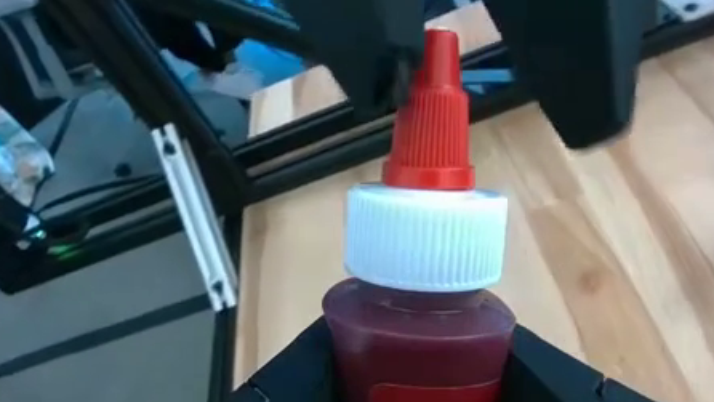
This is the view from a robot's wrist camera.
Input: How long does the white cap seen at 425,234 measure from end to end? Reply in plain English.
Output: In real life, the white cap seen at 425,234 is about 2.6 cm long.
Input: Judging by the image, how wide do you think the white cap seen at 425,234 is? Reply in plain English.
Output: To grasp the white cap seen at 425,234, the gripper must open about 1.5 cm.
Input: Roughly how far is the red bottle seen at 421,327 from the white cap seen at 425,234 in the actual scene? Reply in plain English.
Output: The direct distance between the red bottle seen at 421,327 and the white cap seen at 425,234 works out to 1.5 cm.
